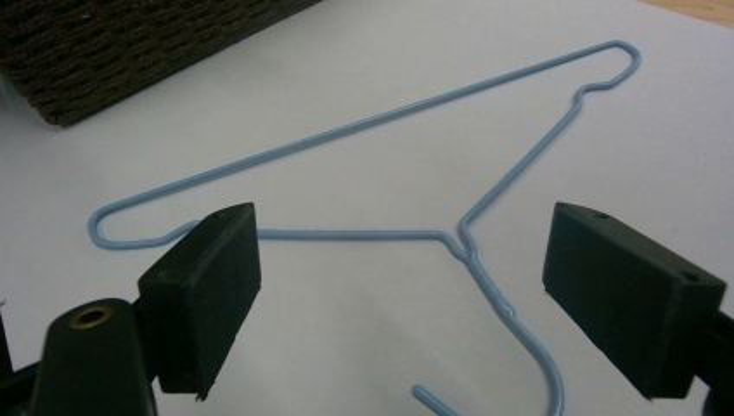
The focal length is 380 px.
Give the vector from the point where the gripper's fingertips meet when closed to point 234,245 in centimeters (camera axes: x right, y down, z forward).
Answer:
(-3.8, 0.0, -3.0)

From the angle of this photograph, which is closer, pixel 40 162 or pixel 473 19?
pixel 40 162

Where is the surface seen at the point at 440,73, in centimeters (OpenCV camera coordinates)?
(5.7, -10.3, 28.6)

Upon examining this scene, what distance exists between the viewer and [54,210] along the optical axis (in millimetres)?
241

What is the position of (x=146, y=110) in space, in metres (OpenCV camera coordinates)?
(-0.172, -0.078, 0.294)

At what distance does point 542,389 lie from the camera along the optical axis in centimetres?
15.5

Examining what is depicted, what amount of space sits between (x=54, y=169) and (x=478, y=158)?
29.2 cm

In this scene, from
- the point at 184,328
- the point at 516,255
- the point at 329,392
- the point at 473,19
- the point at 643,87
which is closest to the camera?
the point at 184,328

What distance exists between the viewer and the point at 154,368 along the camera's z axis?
6.7 cm

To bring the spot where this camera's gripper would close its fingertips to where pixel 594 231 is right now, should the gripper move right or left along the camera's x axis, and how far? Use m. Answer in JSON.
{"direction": "right", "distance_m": 0.041}

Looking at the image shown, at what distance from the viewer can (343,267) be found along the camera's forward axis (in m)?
0.198

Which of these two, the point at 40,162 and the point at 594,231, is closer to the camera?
the point at 594,231

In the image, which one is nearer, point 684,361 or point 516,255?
point 684,361

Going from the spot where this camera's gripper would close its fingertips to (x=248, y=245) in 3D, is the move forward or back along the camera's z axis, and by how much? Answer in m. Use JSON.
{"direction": "back", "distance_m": 0.021}

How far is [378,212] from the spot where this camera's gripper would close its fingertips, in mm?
104

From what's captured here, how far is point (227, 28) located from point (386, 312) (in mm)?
283

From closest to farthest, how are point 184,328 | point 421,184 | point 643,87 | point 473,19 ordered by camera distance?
point 184,328
point 421,184
point 643,87
point 473,19

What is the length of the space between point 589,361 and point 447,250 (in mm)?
78

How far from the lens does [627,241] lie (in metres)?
0.076

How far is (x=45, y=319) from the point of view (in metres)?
0.197

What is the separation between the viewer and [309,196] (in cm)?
22.8

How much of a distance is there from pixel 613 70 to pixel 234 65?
0.296 m

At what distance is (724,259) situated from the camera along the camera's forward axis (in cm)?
17.9

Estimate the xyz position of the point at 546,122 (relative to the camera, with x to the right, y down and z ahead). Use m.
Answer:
(0.118, -0.057, 0.245)

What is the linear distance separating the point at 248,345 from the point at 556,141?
214 millimetres

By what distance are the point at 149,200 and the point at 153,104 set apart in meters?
0.101

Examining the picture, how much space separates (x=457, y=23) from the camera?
0.324 meters
